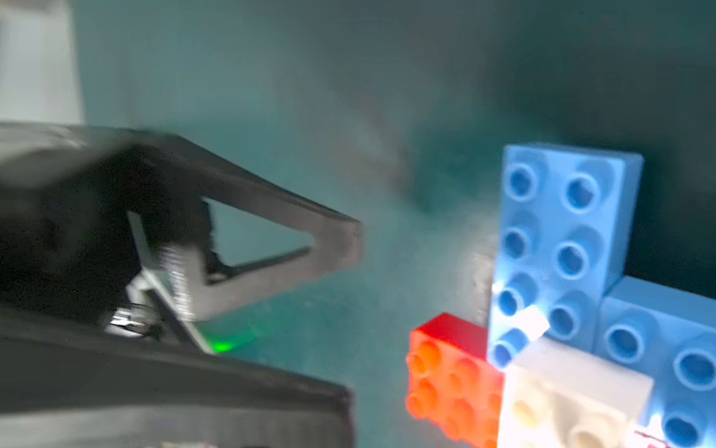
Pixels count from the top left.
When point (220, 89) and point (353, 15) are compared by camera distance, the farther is point (220, 89).
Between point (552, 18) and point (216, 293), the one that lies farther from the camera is point (216, 293).
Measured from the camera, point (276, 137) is 10 inches away.
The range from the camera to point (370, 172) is 8 inches.
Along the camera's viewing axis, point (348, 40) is 8 inches out.
